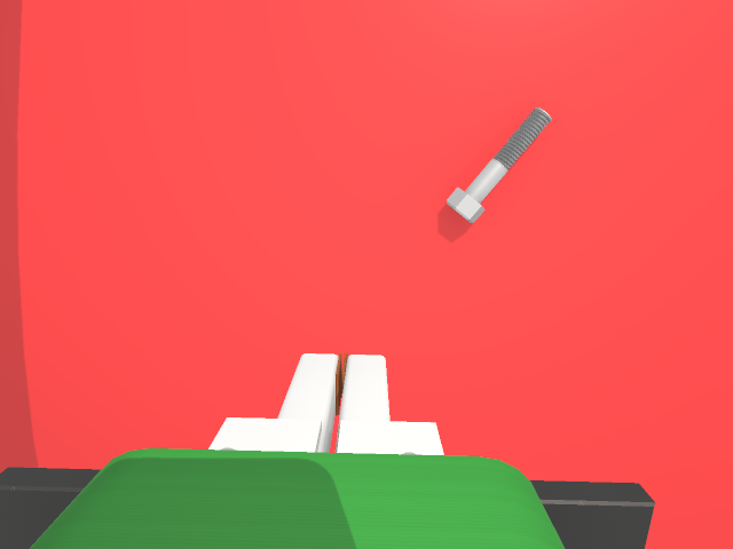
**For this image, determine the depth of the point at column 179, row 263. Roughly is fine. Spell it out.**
two hundred thirty millimetres

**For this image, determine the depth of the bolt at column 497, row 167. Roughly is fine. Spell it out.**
one hundred ninety-four millimetres

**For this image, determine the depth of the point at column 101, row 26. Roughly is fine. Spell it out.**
one hundred ninety-nine millimetres

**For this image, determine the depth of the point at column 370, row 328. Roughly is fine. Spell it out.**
two hundred thirty-three millimetres

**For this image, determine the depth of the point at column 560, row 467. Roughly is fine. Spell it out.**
two hundred fifty millimetres

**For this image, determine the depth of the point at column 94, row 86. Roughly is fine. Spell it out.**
two hundred seven millimetres

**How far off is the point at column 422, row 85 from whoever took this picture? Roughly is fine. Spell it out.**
one hundred ninety-eight millimetres

